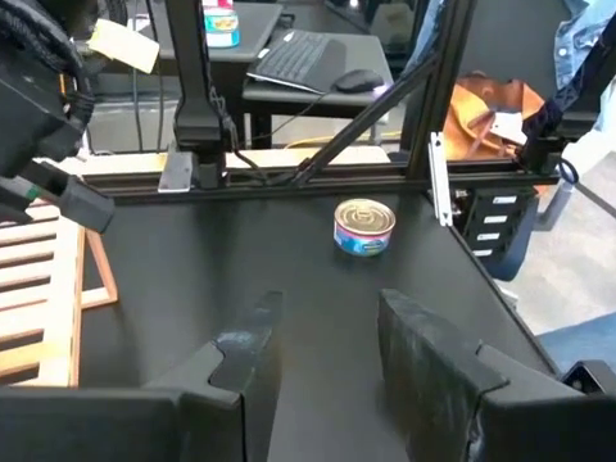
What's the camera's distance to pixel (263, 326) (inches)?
I'd estimate 3.1 in.
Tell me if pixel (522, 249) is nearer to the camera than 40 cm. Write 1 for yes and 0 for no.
0
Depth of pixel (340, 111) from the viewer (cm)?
Maybe 100.8 cm.
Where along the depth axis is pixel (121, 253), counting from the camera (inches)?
Depth: 22.2 in.
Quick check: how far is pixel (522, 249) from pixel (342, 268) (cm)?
Looks like 55.5 cm.
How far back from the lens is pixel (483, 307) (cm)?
52.0 cm or so.
